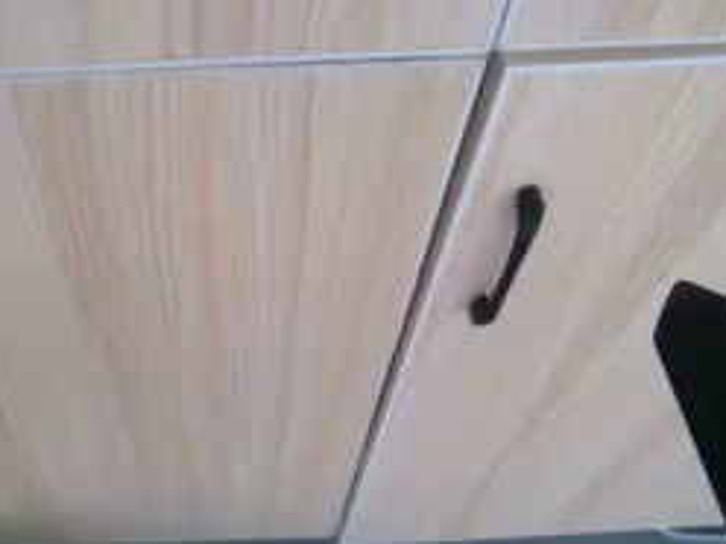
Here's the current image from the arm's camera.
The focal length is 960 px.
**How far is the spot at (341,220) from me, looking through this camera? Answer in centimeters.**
roughly 53 centimeters

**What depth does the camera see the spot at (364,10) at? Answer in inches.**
roughly 16 inches

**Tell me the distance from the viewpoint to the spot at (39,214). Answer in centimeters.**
roughly 49 centimeters

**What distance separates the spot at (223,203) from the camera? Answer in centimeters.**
roughly 50 centimeters

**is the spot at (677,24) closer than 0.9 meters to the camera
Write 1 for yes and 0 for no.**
1

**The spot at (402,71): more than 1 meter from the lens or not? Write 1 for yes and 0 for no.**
0

